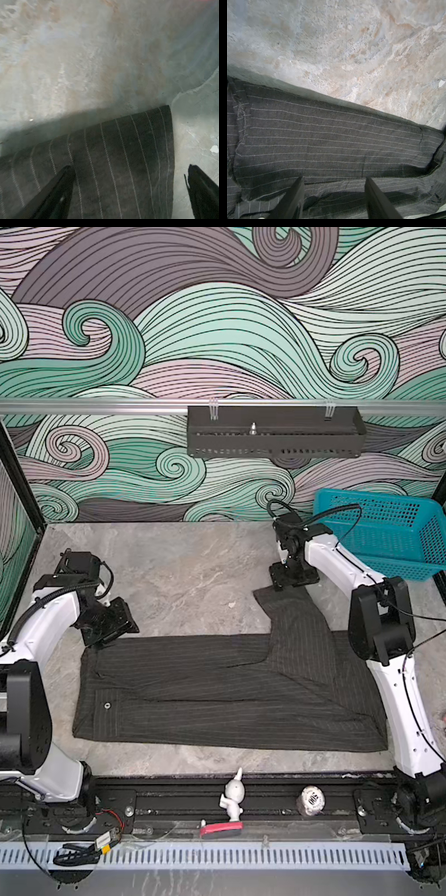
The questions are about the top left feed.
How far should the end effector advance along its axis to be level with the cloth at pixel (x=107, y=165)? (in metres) 0.007
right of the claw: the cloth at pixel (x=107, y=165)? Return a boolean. false
